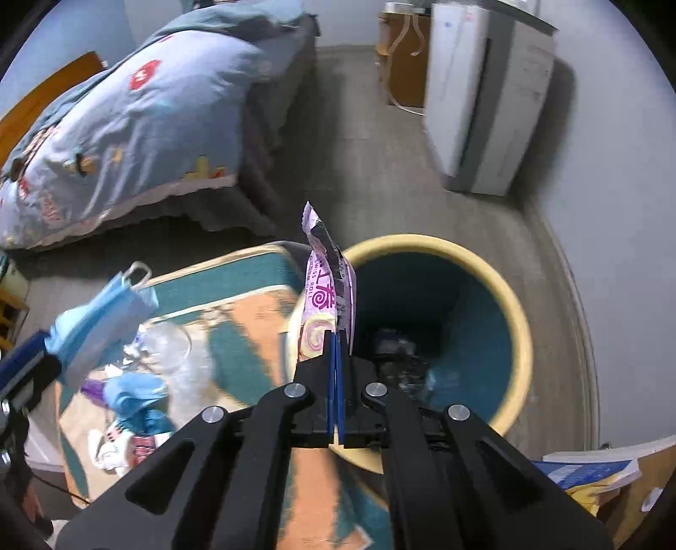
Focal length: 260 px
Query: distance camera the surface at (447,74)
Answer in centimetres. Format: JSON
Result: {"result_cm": 51.3}
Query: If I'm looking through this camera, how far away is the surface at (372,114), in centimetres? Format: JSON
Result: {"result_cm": 99.5}
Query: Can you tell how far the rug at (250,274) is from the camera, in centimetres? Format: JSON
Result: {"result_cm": 31.9}
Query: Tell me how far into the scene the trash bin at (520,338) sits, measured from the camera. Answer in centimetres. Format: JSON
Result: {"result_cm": 22.5}
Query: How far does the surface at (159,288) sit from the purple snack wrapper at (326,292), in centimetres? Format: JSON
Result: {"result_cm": 31.3}
